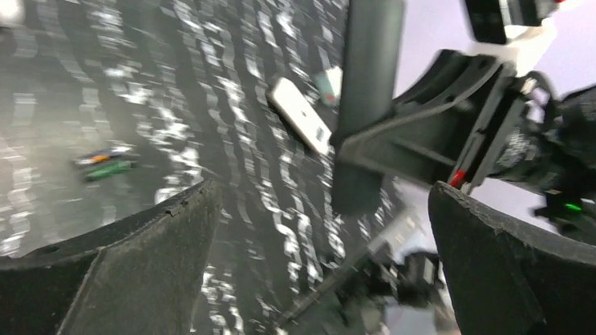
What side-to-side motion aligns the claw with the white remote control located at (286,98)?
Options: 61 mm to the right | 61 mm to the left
61 mm to the left
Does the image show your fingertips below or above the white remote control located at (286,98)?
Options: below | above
below
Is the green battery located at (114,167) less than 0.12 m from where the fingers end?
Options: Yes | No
No
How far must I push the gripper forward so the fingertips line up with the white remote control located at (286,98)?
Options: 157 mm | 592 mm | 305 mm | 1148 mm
305 mm
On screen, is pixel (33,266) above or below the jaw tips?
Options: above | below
below
